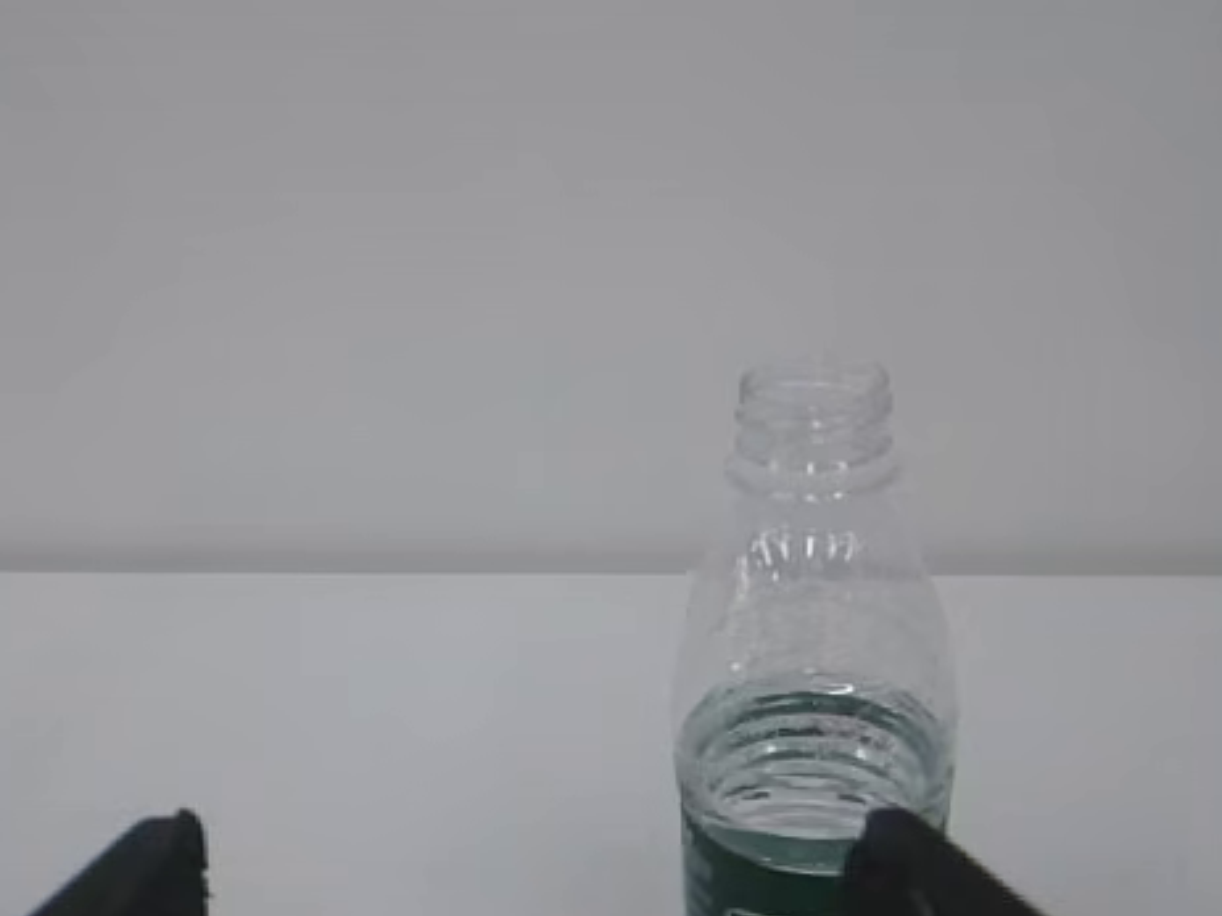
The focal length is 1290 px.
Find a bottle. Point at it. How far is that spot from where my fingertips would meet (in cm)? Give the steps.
Where the fingertips would meet: at (511, 858), depth ≈ 12.1 cm
Bottle: at (814, 674), depth ≈ 26.9 cm
Forward = object depth - fingertip depth = 26.9 - 12.1 = 14.8 cm
Right of the fingertips ≈ 6.1 cm
Down from the fingertips ≈ -0.7 cm
Distance = √(forward² + right² + down²) = √(14.8² + 6.1² + (-0.7)²) = 16.0 cm
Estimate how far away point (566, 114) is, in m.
0.47
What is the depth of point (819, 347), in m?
0.50
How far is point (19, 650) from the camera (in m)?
0.55
